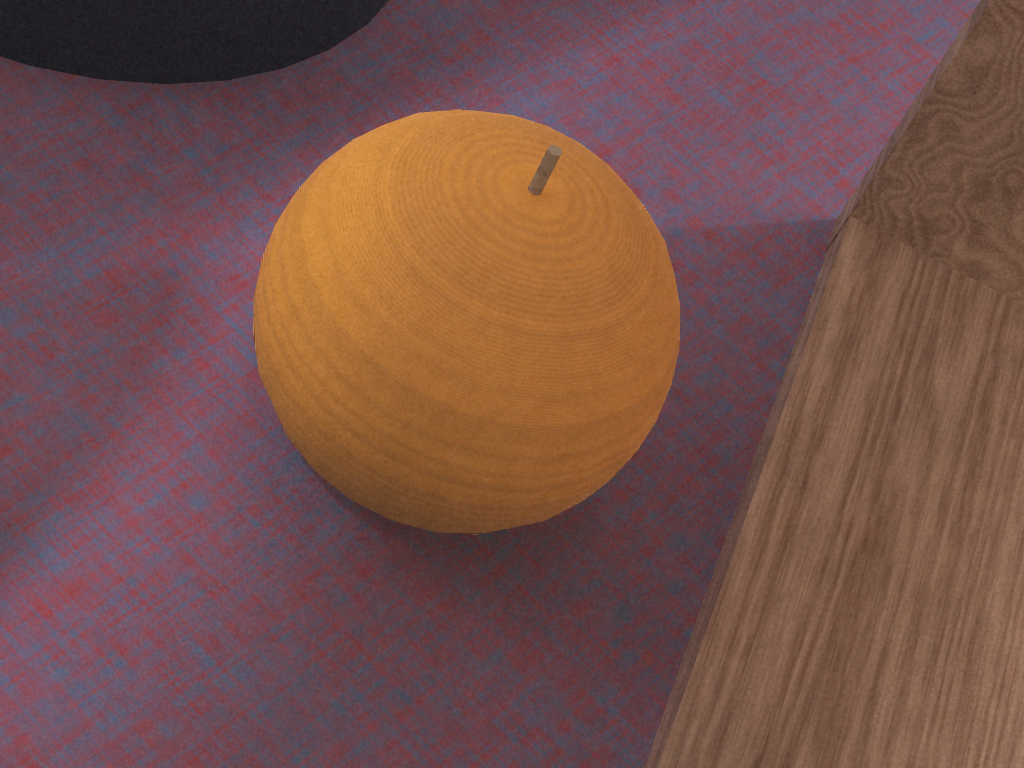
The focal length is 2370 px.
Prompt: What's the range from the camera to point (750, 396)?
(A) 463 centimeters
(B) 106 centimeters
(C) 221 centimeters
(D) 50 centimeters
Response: D

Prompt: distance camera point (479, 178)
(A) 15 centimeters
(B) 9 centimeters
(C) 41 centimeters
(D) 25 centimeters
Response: C

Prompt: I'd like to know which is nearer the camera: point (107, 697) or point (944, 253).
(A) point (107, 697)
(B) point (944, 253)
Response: A

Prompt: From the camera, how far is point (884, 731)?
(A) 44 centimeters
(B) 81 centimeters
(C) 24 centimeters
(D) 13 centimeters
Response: A

